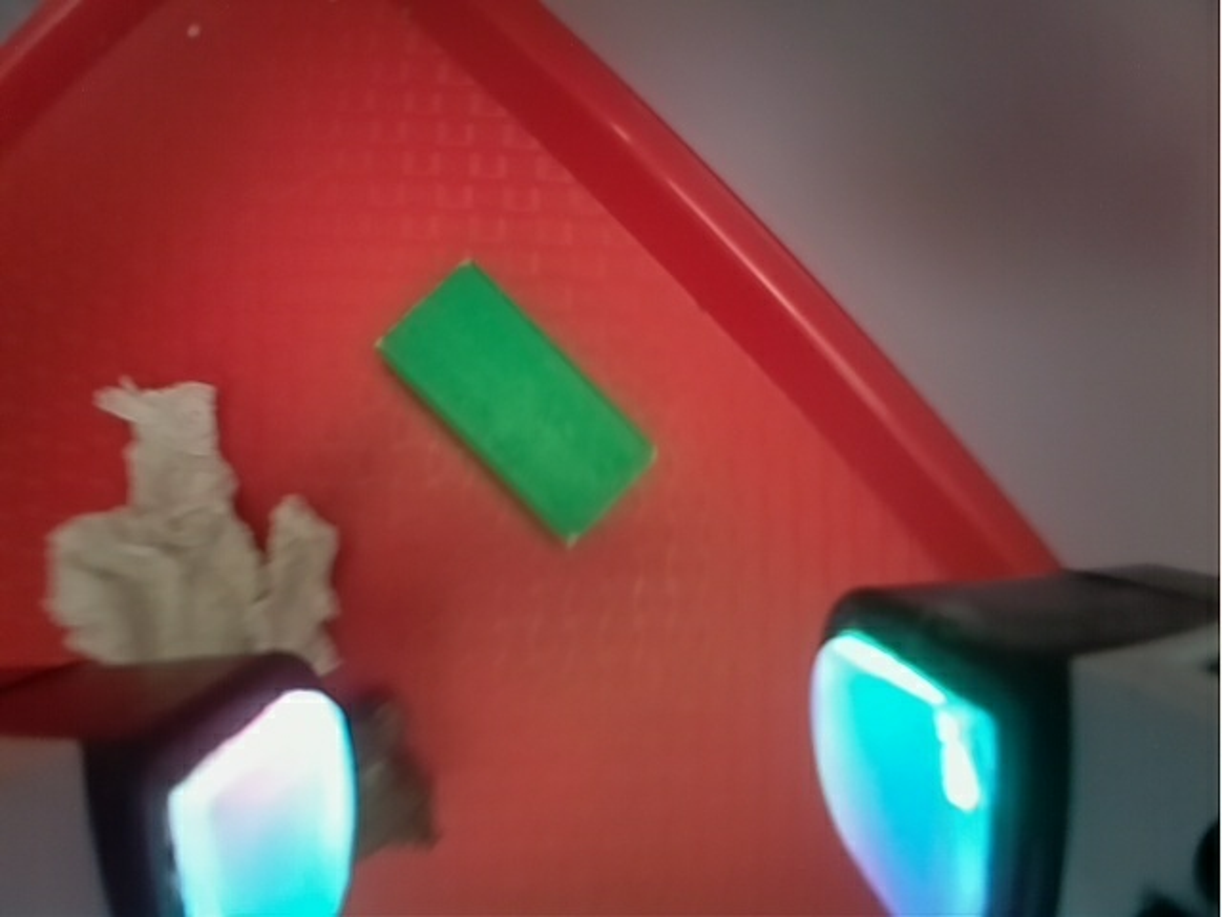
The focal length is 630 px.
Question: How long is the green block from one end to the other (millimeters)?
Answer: About 61 mm

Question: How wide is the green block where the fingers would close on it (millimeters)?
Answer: About 30 mm

